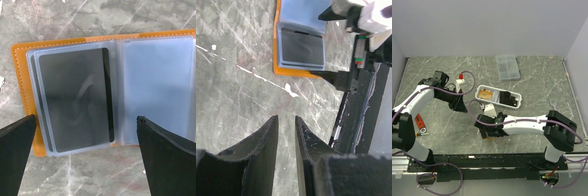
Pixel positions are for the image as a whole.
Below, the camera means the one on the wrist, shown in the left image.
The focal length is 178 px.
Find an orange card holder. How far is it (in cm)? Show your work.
Pixel: (160, 81)
Edge pixels: (120, 34), (130, 145)
Size in the image = √((130 − 120)² + (145 − 34)²) = 111 px
True size ≈ 9.7 cm
Depth = focal length × true size / size in the image = 178 × 9.7 / 111 = 15.6 cm
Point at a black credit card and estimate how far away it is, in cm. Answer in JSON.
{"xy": [74, 98], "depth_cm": 14.4}
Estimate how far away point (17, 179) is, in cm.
11.4
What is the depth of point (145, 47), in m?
0.136
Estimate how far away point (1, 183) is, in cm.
9.5
